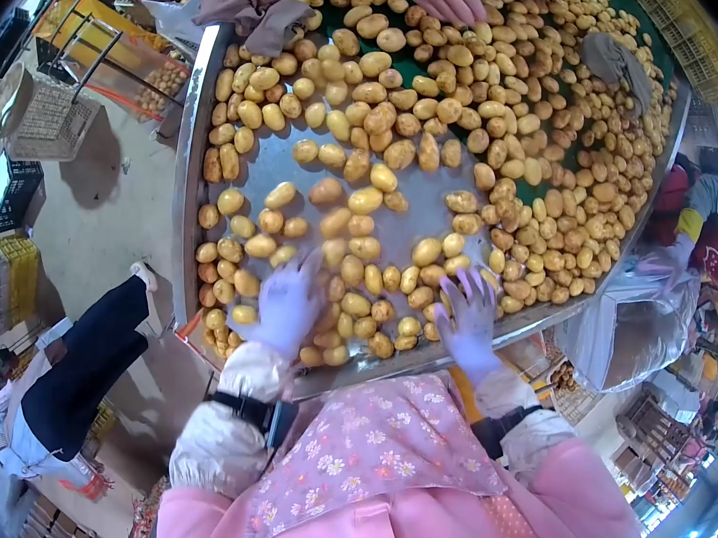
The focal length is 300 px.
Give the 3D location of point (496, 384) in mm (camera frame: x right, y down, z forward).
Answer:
(213, 175, 393)

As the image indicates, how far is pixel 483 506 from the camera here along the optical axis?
16.4 cm

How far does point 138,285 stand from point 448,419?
1330 mm

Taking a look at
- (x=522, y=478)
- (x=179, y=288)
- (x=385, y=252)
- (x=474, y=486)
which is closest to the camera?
(x=474, y=486)

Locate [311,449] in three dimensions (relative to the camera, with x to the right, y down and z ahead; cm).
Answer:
(-5.0, 18.9, 26.5)

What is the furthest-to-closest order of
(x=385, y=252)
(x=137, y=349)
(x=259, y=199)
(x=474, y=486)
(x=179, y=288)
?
(x=137, y=349) > (x=385, y=252) > (x=259, y=199) > (x=179, y=288) > (x=474, y=486)

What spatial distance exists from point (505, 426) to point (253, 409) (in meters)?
0.356

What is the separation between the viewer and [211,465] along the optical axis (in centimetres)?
24.2

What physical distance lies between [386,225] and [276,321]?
0.242 m

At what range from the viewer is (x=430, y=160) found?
0.443 m

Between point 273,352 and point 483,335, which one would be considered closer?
point 273,352

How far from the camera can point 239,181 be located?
462mm

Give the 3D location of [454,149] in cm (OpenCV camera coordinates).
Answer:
(15.9, -20.3, 44.8)

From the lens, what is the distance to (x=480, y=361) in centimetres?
41.9

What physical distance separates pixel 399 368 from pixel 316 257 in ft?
0.855

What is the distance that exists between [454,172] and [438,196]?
55 mm

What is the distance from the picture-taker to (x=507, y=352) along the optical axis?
1094 mm

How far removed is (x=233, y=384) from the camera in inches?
12.69

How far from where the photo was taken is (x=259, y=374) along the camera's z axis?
0.337m

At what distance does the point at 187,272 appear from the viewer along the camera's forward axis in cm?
42.9

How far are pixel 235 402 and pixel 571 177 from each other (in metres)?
0.720

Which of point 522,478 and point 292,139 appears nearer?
point 522,478

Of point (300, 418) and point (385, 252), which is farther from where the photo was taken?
point (385, 252)
